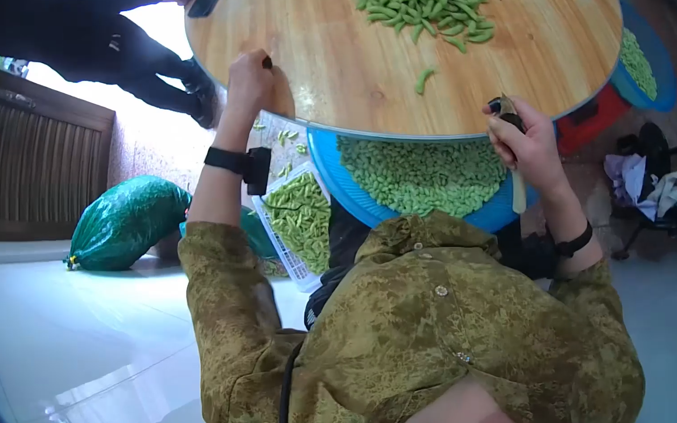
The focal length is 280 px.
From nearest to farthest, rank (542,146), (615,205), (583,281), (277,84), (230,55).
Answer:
(542,146) → (583,281) → (277,84) → (230,55) → (615,205)

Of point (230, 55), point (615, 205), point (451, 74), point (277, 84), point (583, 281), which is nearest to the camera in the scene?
point (583, 281)

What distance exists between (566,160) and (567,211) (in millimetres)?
1125

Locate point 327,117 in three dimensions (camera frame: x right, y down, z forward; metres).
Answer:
(-0.017, -0.138, 0.390)

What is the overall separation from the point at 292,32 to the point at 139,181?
125.1 centimetres

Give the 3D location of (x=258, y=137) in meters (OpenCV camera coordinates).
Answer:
(-0.390, -0.351, 1.264)

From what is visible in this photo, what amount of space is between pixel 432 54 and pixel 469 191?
0.249m

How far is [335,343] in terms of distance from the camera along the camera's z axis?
0.215m

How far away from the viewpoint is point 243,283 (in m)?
0.308

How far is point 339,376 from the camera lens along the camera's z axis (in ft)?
0.554

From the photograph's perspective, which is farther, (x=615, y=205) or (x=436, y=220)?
(x=615, y=205)

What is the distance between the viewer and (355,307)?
0.798 feet

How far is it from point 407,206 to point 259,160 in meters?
0.267

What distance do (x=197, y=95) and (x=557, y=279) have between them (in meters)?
1.659

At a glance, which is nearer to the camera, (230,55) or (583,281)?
(583,281)

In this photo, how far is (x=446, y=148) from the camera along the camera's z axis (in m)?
0.503

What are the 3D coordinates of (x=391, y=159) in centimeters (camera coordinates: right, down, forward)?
(9.5, -9.5, 48.7)

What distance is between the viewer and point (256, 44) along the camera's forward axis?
16.27 inches

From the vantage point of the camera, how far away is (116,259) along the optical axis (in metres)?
0.966

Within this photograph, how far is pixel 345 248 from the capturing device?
52.7 cm

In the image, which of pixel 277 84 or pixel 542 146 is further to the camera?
pixel 277 84

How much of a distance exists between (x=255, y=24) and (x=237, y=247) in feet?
1.318

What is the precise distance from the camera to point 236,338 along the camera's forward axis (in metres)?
0.223
